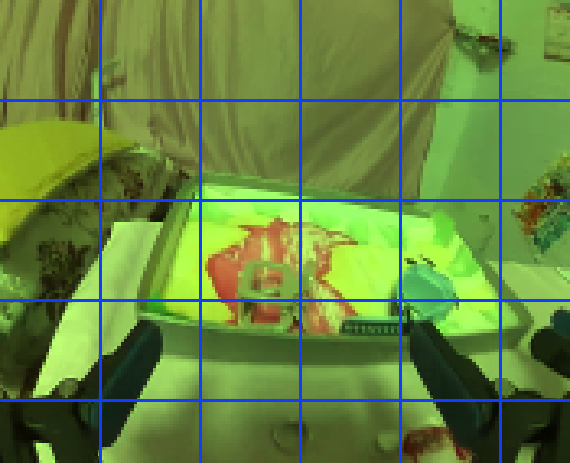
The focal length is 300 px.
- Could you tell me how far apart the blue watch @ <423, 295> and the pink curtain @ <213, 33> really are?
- 123.8 centimetres.
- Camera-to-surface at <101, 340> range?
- 16.7 centimetres.
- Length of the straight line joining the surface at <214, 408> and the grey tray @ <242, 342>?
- 4.4 centimetres.
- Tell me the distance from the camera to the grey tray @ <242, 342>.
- 16.7 centimetres.
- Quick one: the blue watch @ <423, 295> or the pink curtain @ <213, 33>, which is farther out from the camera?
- The pink curtain.
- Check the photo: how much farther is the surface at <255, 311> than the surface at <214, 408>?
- 5.5 centimetres.
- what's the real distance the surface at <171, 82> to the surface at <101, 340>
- 123.0 centimetres.
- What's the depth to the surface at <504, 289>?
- 27.5 centimetres.
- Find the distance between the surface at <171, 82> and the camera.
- 111.0 centimetres.
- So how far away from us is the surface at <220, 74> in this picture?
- 112.4 centimetres.
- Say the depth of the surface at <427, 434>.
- 14.9 centimetres.
